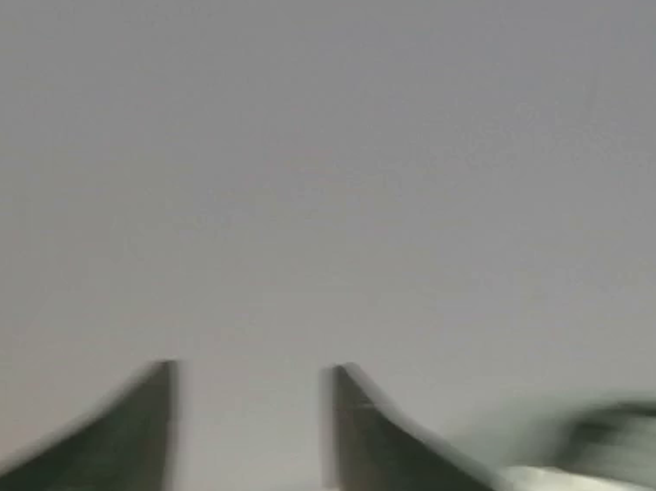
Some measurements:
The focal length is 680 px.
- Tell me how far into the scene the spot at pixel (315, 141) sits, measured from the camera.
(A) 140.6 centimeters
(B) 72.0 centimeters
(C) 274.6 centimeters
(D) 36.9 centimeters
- (D) 36.9 centimeters
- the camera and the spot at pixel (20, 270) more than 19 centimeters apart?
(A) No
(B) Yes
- (B) Yes
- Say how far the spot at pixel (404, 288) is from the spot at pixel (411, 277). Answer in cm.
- 0.9 centimeters
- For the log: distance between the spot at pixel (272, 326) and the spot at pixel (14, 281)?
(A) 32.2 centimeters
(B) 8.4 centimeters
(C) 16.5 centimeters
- (C) 16.5 centimeters
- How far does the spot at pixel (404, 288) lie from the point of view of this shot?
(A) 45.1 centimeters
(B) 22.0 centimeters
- (A) 45.1 centimeters
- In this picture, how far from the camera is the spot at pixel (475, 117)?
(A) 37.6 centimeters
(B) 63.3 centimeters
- (A) 37.6 centimeters
